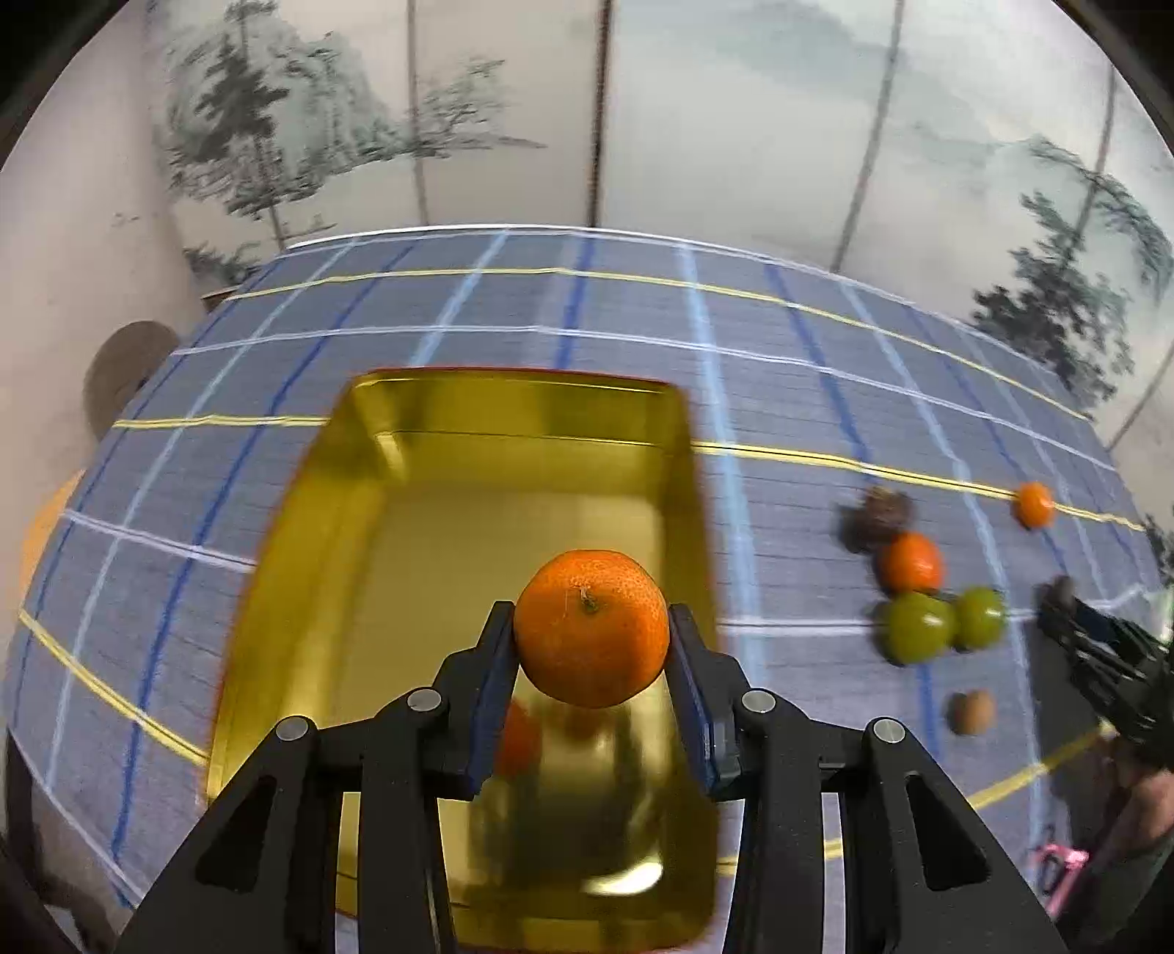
For a two-finger grasp, how wide is the orange tangerine @ 591,617? I need it in cm. Roughly is fine. Write numbers in words. Answer: Four centimetres.
Along the viewing direction, how far away is the orange tangerine @ 591,617? I need it in cm. Roughly is fine. Write numbers in words. Answer: Ten centimetres.
Out of the red tomato @ 517,738 and the tin @ 441,528, which is closer in? Answer: The red tomato.
